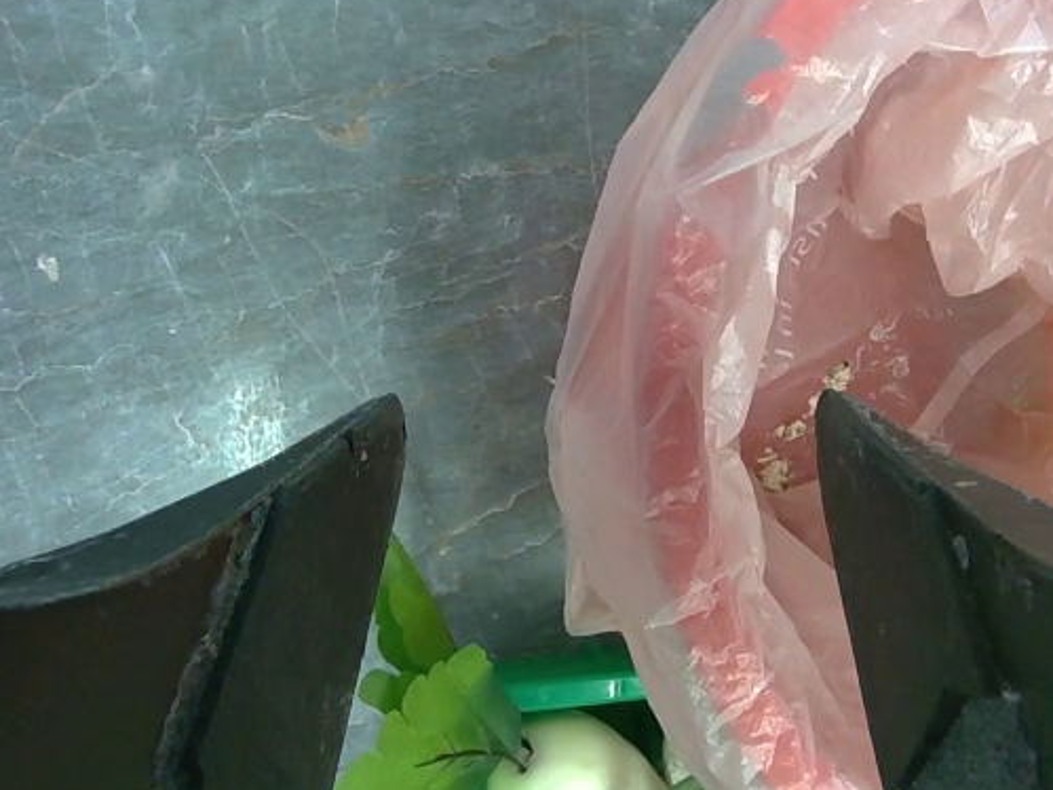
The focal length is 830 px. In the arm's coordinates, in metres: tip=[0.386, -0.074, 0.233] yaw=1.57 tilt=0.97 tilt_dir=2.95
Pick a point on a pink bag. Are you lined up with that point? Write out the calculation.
Pink bag: pixel (959, 155)
Spot straight below the gripper: (593, 416)
Gap right in the image ≈ 0.112 m
Gap up in the image ≈ 0.067 m
Image right, in the arm's axes = (cos(yaw), sin(yaw)) = (cos(1.57), sin(1.57)) = (0.001, 1.000)
Image up, in the arm's axes = (-sin(yaw), cos(yaw)) = (-1.000, 0.001)
Move = gap right · image right + gap up · image up = 0.112 · (0.001, 1.000) + 0.067 · (-1.000, 0.001) = (-0.067, 0.112) m
Target = tip + move = (0.386, -0.074) + (-0.067, 0.112) = (0.319, 0.038) m
Distance to move = √((-0.067)² + 0.112²) = 0.131 m
Lined up (within 0.02 m)? 0.131 ≥ 0.02, so no
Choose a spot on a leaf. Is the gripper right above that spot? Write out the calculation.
Leaf: pixel (416, 636)
Spot straight below the gripper: (593, 416)
Gap right in the image ≈ -0.029 m
Gap up in the image ≈ -0.073 m
Image right, in the arm's axes = (cos(yaw), sin(yaw)) = (cos(1.57), sin(1.57)) = (0.001, 1.000)
Image up, in the arm's axes = (-sin(yaw), cos(yaw)) = (-1.000, 0.001)
Move = gap right · image right + gap up · image up = -0.029 · (0.001, 1.000) + (-0.073) · (-1.000, 0.001) = (0.073, -0.029) m
Target = tip + move = (0.386, -0.074) + (0.073, -0.029) = (0.459, -0.103) m
Distance to move = √(0.073² + (-0.029)²) = 0.079 m
Lined up (within 0.02 m)? 0.079 ≥ 0.02, so no
